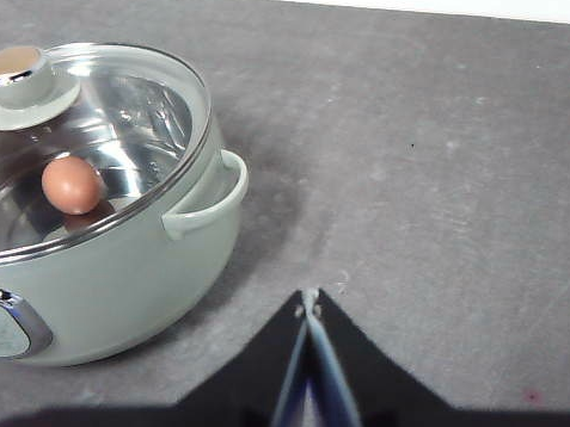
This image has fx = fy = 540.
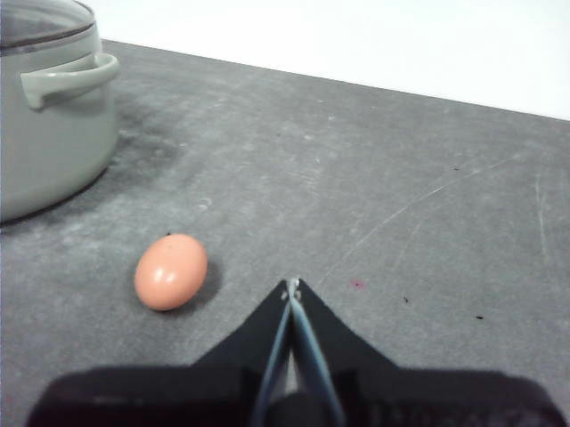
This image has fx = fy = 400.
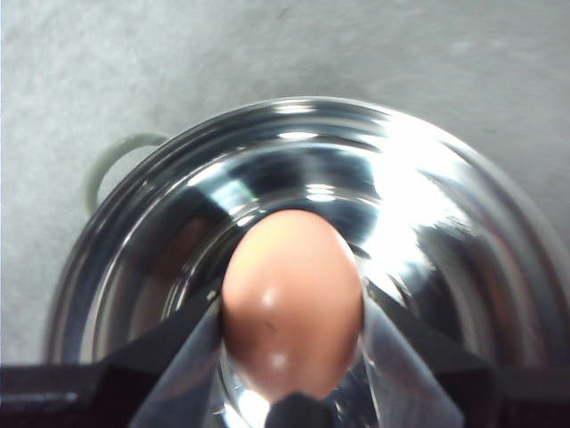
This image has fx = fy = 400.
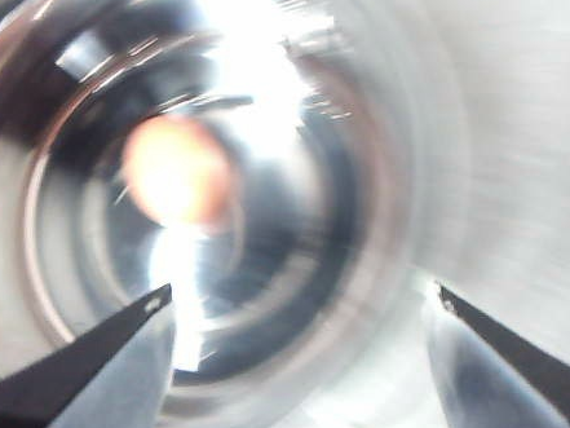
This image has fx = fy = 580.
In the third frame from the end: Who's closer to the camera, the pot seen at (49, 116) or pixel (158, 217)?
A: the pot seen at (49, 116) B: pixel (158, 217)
A
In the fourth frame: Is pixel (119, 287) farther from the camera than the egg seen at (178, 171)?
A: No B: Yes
B
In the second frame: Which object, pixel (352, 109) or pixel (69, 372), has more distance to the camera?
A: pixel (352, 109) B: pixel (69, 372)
A
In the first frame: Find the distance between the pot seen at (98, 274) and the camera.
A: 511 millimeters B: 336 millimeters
B
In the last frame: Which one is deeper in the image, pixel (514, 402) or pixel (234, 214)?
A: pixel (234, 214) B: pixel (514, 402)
A
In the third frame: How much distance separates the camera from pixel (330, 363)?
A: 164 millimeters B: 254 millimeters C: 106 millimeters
C
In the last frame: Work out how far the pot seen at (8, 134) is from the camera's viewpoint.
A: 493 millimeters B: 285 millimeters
B
